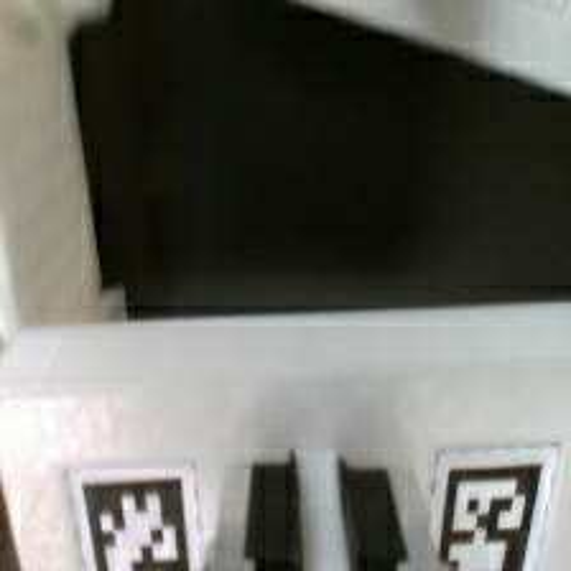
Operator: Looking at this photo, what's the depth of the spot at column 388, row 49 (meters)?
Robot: The spot at column 388, row 49 sits about 0.132 meters away.
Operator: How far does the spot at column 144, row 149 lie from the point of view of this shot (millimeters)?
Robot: It's 138 millimeters away.
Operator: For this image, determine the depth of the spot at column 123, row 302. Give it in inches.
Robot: About 5.9 inches.
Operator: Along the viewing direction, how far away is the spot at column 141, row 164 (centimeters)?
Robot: 13.9 centimeters.
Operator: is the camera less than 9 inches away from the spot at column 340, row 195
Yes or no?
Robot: Yes.
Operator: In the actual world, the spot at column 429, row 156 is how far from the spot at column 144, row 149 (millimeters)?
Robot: Looks like 98 millimeters.
